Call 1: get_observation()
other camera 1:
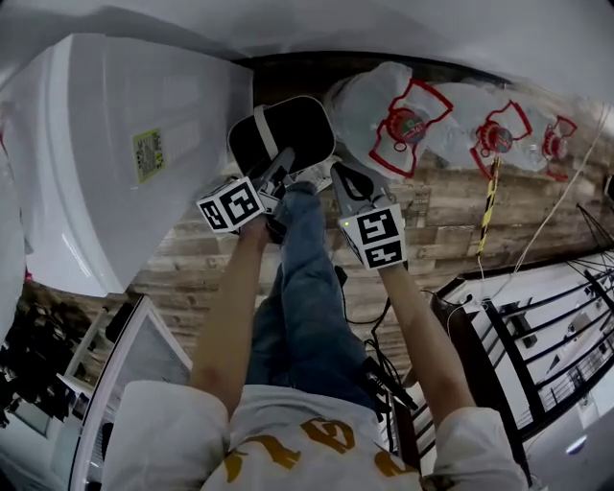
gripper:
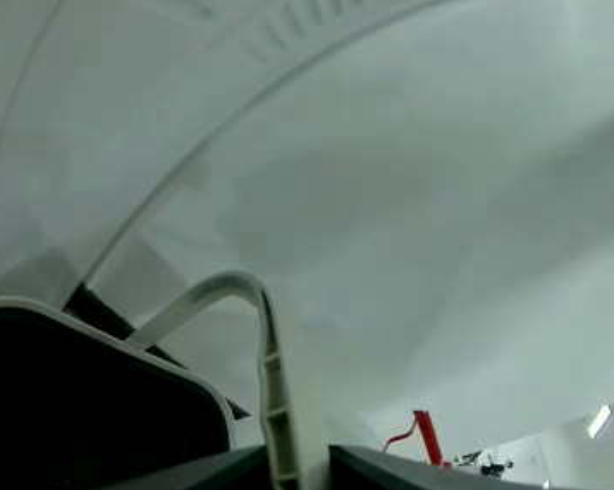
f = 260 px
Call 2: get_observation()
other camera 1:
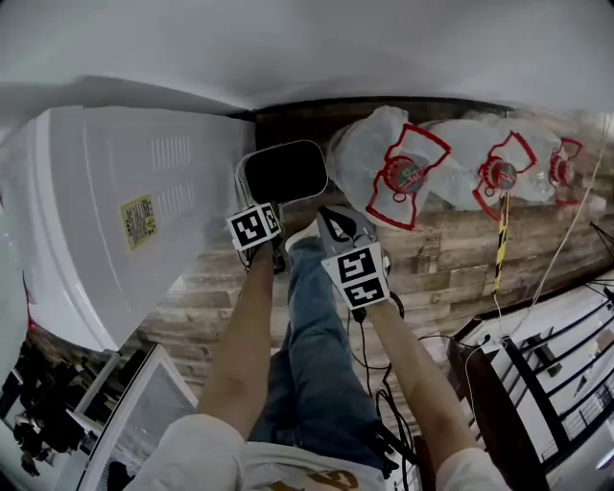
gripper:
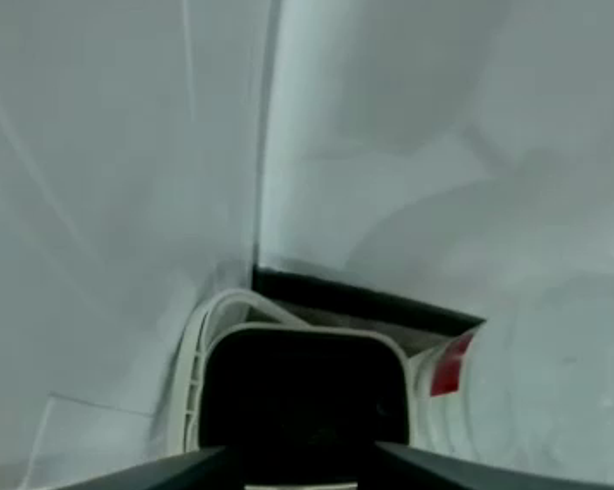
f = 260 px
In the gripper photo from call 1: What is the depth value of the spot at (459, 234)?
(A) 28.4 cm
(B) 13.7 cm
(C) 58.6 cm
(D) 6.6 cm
A
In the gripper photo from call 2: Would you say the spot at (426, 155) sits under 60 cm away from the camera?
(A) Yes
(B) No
A
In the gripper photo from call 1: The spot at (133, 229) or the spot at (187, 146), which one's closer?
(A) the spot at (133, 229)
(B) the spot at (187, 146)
B
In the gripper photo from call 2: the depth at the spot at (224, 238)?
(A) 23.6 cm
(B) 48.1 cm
A
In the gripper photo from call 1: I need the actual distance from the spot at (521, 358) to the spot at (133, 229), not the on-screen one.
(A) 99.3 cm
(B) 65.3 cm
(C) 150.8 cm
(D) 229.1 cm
B
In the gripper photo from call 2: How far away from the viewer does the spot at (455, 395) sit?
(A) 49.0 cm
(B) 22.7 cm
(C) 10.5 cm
B
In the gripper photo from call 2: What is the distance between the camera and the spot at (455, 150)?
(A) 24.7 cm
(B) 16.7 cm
A
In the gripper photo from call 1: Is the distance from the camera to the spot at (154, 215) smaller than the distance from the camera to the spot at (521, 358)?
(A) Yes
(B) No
A
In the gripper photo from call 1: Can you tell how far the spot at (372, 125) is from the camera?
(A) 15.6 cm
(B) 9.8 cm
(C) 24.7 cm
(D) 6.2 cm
C
